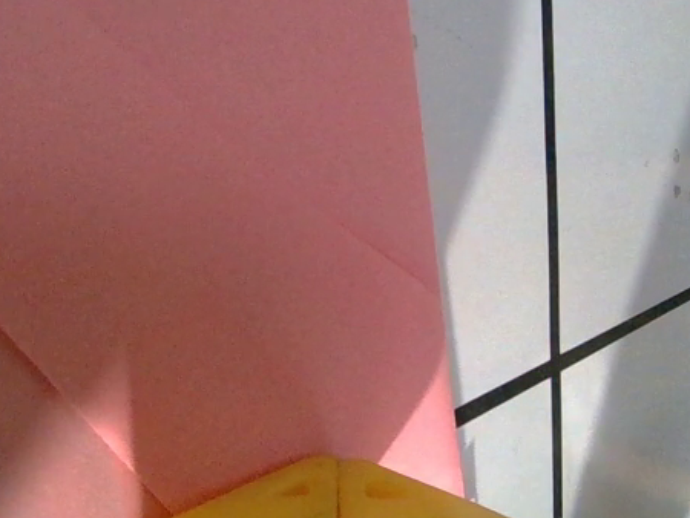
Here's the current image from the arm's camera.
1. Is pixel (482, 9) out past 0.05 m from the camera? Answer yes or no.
yes
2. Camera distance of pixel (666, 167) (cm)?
16.5 cm
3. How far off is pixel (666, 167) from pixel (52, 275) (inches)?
6.2 in
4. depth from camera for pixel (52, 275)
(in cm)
6.6 cm
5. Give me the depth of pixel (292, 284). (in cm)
8.7 cm
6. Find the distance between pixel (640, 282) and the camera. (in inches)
6.3 in
